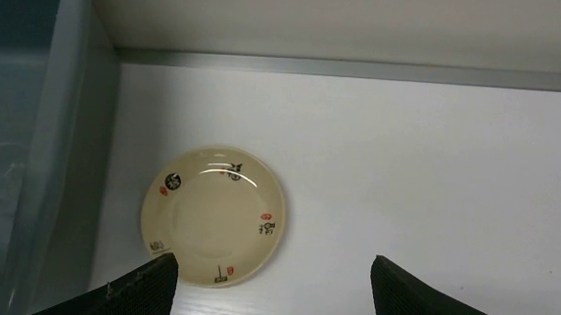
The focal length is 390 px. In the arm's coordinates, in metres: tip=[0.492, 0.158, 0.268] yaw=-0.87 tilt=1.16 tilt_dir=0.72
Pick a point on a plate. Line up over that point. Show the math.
Plate: at (214, 205)
Spot straight below the gripper: (295, 305)
Gap right in the picture ≈ -0.085 m
Gap up in the picture ≈ 0.103 m
Picture right, in the arm's axes = (cos(yaw), sin(yaw)) = (cos(-0.87), sin(-0.87)) = (0.645, -0.764)
Picture up, in the arm's axes = (-sin(yaw), cos(yaw)) = (0.764, 0.645)
Move = gap right · picture right + gap up · picture up = -0.085 · (0.645, -0.764) + 0.103 · (0.764, 0.645) = (0.024, 0.131) m
New position = tip + move = (0.492, 0.158) + (0.024, 0.131) = (0.516, 0.289) m
Length of the move = √(0.024² + 0.131²) = 0.133 m
Already lined up (within 0.02 m)? 0.133 ≥ 0.02, so no
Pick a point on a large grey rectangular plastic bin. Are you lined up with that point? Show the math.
Large grey rectangular plastic bin: at (21, 220)
Spot straight below the gripper: (295, 305)
Gap right in the picture ≈ -0.187 m
Gap up in the picture ≈ 0.048 m
Picture right, in the arm's axes = (cos(yaw), sin(yaw)) = (cos(-0.87), sin(-0.87)) = (0.645, -0.764)
Picture up, in the arm's axes = (-sin(yaw), cos(yaw)) = (0.764, 0.645)
Move = gap right · picture right + gap up · picture up = -0.187 · (0.645, -0.764) + 0.048 · (0.764, 0.645) = (-0.084, 0.174) m
New position = tip + move = (0.492, 0.158) + (-0.084, 0.174) = (0.408, 0.332) m
Length of the move = √((-0.084)² + 0.174²) = 0.193 m
Lined up (within 0.02 m)? 0.193 ≥ 0.02, so no
